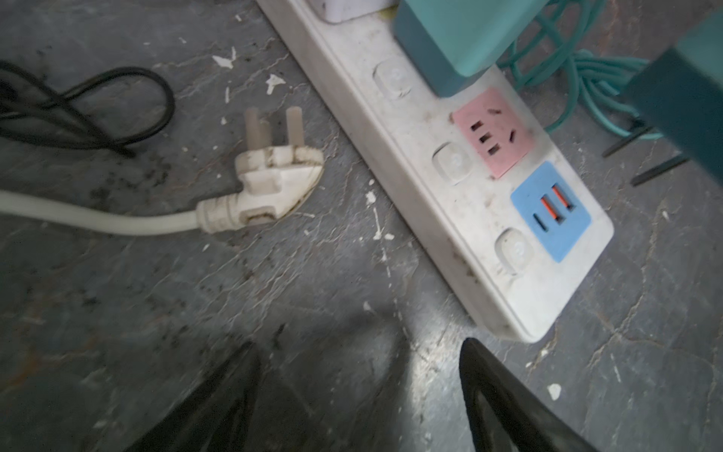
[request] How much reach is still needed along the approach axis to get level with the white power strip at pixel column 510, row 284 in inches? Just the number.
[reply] 0.6
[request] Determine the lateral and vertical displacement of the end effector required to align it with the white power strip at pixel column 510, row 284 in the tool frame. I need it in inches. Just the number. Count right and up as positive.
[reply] (+2.3, +0.8)
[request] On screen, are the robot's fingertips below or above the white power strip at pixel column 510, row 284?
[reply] below
